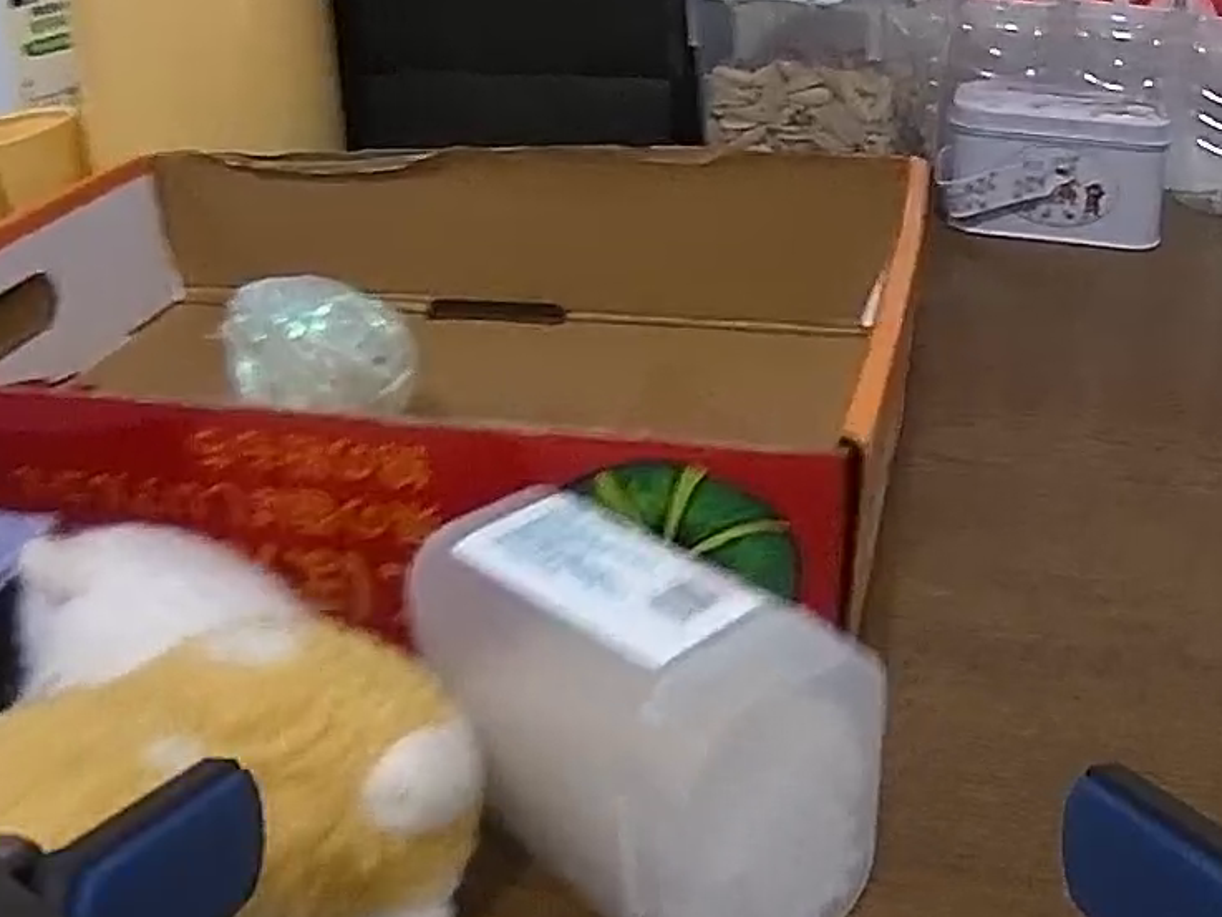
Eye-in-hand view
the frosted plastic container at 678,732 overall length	10.1 cm.
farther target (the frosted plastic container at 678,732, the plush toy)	The plush toy.
